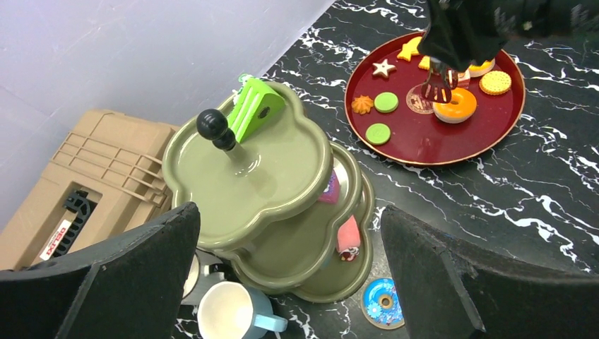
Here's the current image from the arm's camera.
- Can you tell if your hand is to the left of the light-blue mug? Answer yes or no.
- No
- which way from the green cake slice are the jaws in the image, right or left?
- Right
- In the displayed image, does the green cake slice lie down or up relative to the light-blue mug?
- Up
